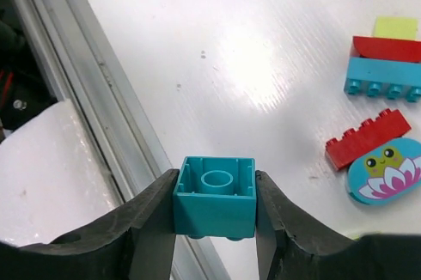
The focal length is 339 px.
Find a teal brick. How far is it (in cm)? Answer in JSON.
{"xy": [214, 198], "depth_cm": 12.4}
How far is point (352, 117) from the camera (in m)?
0.297
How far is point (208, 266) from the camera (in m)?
0.308
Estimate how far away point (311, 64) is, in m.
0.316
